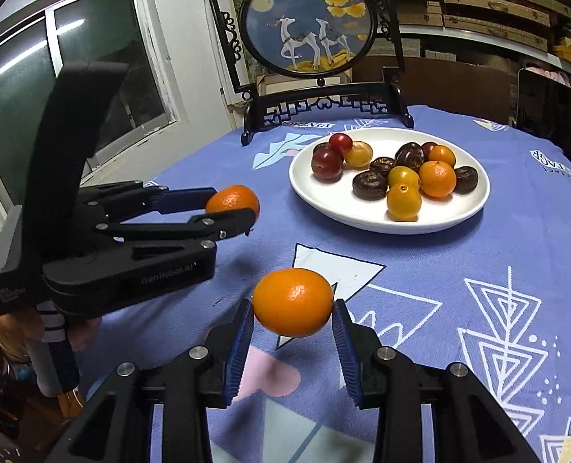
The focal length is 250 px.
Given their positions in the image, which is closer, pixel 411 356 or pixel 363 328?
pixel 363 328

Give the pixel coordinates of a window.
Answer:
[47,88]

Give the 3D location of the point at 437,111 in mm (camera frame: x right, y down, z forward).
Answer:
(409, -335, 535)

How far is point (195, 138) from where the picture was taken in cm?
136.8

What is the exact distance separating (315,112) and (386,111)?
0.175 meters

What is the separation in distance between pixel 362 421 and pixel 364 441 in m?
0.014

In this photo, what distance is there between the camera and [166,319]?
0.680 ft

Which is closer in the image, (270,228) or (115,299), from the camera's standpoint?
(115,299)

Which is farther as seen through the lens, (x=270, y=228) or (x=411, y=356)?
(x=270, y=228)

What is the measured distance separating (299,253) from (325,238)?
0.031 meters

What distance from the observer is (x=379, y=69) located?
100.7 cm

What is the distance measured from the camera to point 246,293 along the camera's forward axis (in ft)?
0.711

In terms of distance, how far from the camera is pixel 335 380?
0.142 meters

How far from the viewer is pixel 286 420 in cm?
12.5

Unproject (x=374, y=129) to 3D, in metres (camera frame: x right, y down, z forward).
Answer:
(0.145, -0.169, 0.372)

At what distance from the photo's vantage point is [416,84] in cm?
93.6

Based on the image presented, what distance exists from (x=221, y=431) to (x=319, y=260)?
16.7 centimetres

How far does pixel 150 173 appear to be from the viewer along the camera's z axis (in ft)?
4.020
